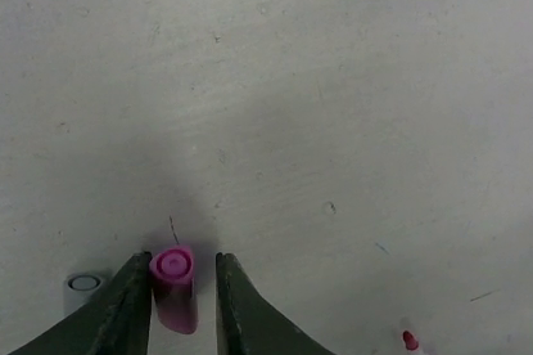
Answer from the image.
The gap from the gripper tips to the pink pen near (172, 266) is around 0.6 centimeters.
